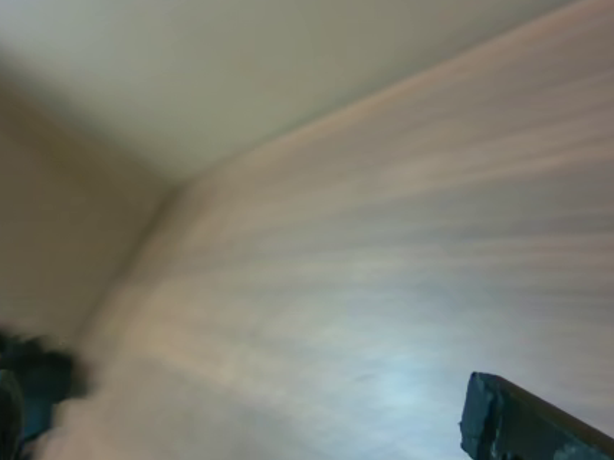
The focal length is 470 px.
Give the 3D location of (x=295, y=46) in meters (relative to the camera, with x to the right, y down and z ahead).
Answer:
(-0.016, -0.226, 0.574)

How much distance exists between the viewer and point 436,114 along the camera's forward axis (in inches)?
17.64

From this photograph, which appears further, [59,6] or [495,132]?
[59,6]

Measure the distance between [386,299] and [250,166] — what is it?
17.70 inches

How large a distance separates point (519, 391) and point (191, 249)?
0.669m

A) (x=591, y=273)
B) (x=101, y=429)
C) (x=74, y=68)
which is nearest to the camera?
(x=591, y=273)

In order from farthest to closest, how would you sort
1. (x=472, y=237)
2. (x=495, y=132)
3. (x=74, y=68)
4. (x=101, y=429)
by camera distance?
(x=74, y=68)
(x=101, y=429)
(x=495, y=132)
(x=472, y=237)

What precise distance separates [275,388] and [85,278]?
28.44 inches

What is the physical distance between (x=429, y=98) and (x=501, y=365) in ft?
0.967

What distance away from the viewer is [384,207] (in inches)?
16.61

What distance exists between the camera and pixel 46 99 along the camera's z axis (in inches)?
36.48

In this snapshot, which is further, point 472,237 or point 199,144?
point 199,144

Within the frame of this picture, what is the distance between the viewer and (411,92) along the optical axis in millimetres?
506

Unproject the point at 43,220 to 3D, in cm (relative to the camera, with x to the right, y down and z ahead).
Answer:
(-55.1, -1.9, 91.5)

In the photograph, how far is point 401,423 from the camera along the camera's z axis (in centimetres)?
28.3

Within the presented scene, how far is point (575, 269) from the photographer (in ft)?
0.870

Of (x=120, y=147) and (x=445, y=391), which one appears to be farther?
(x=120, y=147)

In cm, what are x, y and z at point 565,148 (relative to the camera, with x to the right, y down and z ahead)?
(16.4, -5.2, 31.8)

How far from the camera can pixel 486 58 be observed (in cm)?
44.1

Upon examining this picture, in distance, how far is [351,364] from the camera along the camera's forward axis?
338 mm

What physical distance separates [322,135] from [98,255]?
618 millimetres

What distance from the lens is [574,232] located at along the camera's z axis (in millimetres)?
279

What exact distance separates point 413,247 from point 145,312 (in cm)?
49.2
